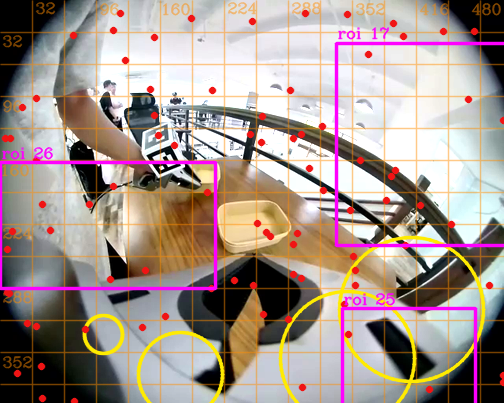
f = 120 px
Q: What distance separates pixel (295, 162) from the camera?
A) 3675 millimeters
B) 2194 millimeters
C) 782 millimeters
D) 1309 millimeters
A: B)
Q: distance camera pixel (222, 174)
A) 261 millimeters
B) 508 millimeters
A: B)
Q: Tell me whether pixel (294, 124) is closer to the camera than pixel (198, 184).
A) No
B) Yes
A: A)
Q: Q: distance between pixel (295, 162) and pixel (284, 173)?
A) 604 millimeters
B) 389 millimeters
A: B)
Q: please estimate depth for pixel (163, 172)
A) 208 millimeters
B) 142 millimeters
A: A)
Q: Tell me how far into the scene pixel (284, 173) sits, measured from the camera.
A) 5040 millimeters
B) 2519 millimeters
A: B)
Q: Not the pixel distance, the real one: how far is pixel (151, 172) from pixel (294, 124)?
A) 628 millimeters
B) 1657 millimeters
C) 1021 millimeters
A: A)
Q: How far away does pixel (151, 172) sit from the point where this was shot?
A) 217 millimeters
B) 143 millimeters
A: A)
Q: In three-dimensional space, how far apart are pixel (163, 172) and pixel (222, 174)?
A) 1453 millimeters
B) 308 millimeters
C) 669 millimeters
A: B)
